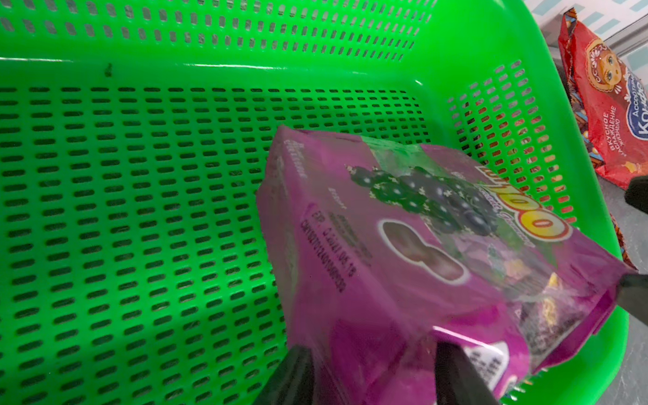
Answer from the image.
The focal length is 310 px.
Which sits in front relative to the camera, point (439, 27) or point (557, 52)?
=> point (439, 27)
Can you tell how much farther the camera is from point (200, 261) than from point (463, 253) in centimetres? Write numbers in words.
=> seven centimetres
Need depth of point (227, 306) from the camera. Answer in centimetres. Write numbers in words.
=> nineteen centimetres
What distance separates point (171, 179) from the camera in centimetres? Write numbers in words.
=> nineteen centimetres
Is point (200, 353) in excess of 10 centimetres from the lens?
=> yes
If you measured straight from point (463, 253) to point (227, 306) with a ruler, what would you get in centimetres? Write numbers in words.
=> thirteen centimetres
